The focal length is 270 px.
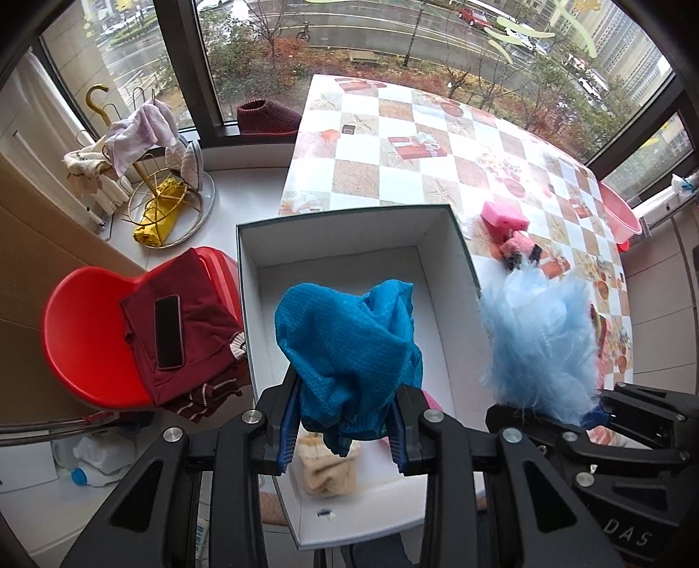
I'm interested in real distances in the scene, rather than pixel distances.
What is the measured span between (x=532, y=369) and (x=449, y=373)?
232 mm

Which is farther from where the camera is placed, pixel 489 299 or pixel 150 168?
pixel 150 168

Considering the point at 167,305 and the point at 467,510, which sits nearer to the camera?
the point at 467,510

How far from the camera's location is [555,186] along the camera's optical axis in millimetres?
408

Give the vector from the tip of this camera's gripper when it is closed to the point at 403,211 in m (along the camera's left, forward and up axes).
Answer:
(-0.057, 0.107, 0.116)

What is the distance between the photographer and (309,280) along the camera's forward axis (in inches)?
11.89

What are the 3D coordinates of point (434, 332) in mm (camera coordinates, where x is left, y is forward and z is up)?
(-108, 302, -40)

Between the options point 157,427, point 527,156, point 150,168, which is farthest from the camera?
point 150,168

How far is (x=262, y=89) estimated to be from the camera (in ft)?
2.789

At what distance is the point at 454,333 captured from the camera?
269 mm

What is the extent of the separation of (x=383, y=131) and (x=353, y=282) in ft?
0.896

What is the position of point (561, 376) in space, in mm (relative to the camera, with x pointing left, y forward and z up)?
(-80, 71, -28)

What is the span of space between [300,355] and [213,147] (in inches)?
42.06

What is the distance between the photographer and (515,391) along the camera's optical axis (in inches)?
3.32

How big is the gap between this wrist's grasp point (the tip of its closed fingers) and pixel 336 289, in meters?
0.178

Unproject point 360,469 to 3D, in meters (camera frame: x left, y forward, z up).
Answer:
(-0.019, 0.249, -0.186)

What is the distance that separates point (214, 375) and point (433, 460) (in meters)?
0.504

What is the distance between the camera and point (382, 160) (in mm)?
361

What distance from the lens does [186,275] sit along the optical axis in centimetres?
52.5

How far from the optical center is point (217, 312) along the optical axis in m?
0.507

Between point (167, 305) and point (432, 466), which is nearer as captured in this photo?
point (432, 466)

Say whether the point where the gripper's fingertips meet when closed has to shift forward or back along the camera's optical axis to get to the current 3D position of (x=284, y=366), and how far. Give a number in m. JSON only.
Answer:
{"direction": "forward", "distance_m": 0.143}

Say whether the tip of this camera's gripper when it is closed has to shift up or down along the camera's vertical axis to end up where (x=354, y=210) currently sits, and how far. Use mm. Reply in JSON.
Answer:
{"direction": "up", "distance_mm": 111}

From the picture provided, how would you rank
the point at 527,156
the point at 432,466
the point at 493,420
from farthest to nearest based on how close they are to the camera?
the point at 527,156 → the point at 493,420 → the point at 432,466

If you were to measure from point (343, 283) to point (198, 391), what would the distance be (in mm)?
389

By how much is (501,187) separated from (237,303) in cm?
56.7

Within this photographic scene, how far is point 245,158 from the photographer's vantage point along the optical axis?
90.8 centimetres
